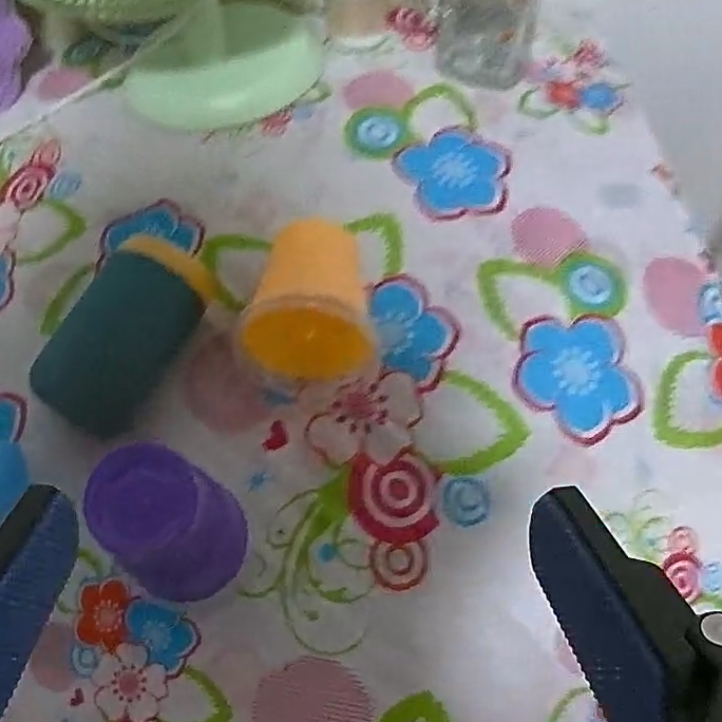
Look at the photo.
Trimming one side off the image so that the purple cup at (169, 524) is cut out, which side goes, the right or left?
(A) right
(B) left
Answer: B
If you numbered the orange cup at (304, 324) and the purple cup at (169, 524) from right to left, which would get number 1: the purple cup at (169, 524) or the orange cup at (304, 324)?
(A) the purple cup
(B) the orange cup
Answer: B
